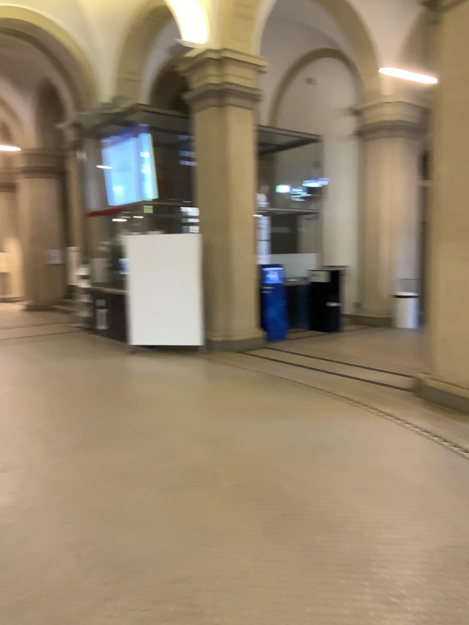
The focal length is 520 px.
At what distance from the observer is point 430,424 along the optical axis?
4.66 metres

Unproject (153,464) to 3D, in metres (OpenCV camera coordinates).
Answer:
(-0.60, 1.20, 3.95)

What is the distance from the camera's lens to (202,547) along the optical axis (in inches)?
111

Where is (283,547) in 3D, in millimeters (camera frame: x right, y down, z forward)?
(269, 1302, 2822)

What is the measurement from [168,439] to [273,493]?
1282mm

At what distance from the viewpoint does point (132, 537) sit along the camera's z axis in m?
2.94

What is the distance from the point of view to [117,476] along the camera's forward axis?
376 centimetres

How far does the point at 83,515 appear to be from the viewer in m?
3.21

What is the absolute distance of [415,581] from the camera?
2.51 meters

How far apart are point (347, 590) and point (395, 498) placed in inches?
40.8

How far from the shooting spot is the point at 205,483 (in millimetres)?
3609

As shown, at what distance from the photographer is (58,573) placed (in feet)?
8.61

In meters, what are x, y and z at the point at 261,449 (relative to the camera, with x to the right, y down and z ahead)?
(0.22, 1.15, 4.20)

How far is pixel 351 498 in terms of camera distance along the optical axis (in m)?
3.35
